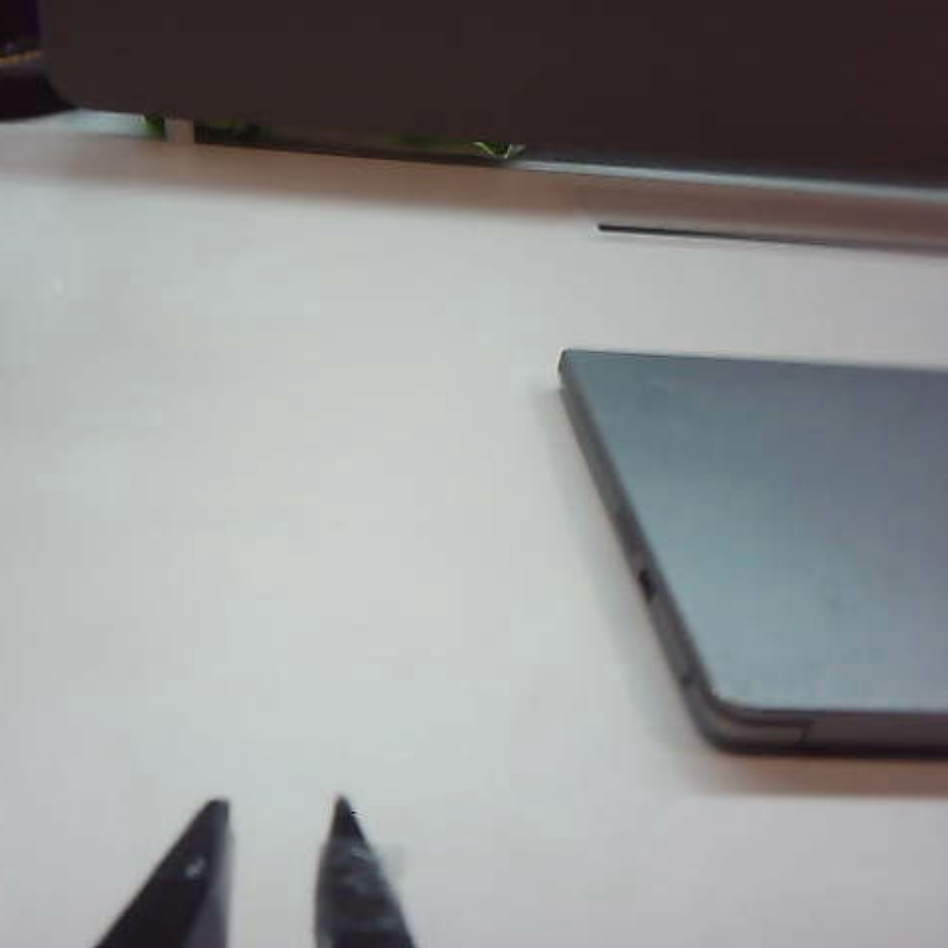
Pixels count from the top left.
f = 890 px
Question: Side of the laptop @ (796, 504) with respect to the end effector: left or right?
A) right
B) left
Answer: A

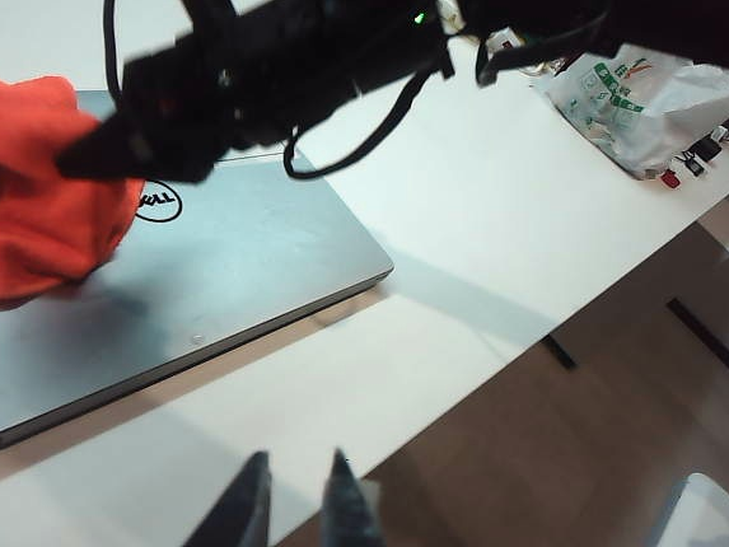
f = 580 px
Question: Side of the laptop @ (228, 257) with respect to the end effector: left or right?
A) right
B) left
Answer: B

